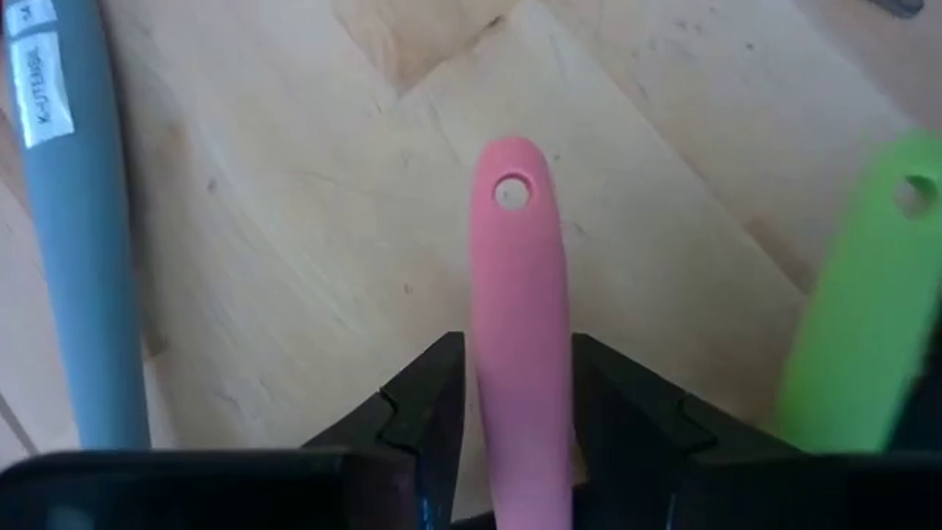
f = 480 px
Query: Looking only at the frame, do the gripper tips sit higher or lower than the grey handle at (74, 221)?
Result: In the frame, the gripper tips appear lower than the grey handle at (74, 221).
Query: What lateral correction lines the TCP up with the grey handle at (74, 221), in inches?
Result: Approximately 4.1 in to the left.
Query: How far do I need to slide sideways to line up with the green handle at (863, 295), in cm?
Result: Roughly 5.0 cm to the right for the green handle at (863, 295).
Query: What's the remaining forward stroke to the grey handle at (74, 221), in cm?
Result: 1.2 cm from the fingertips.
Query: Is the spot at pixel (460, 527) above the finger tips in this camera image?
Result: Nope.
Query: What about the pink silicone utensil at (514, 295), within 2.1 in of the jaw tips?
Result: Yep.
